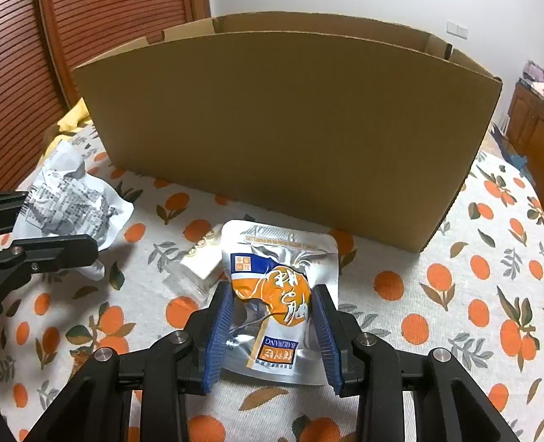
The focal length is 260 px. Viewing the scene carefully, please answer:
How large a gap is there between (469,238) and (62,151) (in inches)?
11.53

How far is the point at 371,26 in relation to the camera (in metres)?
0.226

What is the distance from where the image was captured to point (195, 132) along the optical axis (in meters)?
0.156

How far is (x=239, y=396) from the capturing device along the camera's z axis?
0.106m

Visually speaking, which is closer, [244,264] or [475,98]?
[475,98]

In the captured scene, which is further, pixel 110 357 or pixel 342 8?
pixel 342 8

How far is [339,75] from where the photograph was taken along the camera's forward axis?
0.309 feet

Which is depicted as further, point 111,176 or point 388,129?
point 111,176

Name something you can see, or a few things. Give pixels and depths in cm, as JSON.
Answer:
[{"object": "open cardboard box", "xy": [287, 134], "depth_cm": 13.0}, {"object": "small white wrapped snack", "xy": [201, 263], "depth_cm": 14.5}]

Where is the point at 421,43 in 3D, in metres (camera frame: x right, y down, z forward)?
(0.176, -0.210, 0.211)

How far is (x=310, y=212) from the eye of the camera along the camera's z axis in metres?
0.171

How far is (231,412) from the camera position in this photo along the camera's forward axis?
10.0 cm

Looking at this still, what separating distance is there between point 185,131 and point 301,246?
10.7 centimetres

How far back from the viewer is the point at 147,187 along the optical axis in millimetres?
216

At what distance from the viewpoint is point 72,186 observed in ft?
0.385

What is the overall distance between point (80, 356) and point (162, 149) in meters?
0.164

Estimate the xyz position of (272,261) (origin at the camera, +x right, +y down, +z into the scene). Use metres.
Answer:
(0.000, 0.020, 0.125)

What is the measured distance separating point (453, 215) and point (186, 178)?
22.5 cm
